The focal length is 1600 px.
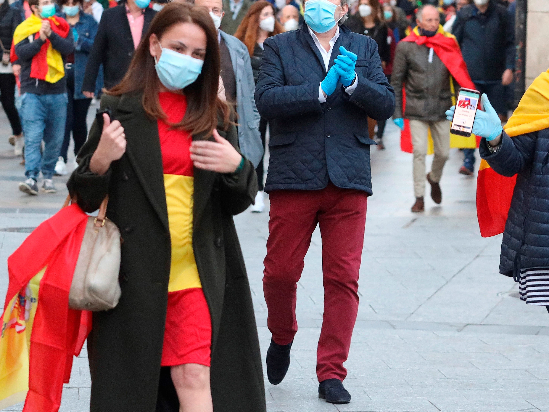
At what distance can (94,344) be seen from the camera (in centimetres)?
496

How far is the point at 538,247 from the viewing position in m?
5.57

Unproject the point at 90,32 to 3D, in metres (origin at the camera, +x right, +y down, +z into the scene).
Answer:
(-2.01, -1.90, 17.35)

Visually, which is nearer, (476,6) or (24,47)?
(24,47)

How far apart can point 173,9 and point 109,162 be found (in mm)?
523

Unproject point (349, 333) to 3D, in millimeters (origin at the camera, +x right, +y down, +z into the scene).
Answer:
(326, 562, 7107)

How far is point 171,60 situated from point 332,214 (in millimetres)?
2428

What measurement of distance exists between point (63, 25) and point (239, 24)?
1.74 metres

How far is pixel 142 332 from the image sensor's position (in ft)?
15.8

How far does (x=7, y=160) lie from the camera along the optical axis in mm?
17425

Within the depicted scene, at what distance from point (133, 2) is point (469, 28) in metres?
5.24

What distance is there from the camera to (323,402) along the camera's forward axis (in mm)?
7040

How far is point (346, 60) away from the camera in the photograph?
6.77 metres

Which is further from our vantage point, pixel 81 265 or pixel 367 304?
pixel 367 304

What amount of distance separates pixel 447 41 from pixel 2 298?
21.1ft

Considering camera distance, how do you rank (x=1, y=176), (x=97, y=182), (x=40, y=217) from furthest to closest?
(x=1, y=176), (x=40, y=217), (x=97, y=182)

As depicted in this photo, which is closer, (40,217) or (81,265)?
(81,265)

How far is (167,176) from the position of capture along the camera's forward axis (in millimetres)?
4860

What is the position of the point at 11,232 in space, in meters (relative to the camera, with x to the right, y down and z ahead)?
(-1.98, 0.20, 11.94)

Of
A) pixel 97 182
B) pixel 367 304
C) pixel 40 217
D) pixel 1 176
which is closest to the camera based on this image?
pixel 97 182

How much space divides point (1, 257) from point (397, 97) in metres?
4.96

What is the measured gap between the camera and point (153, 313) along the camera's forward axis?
190 inches

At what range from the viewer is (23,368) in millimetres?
5048
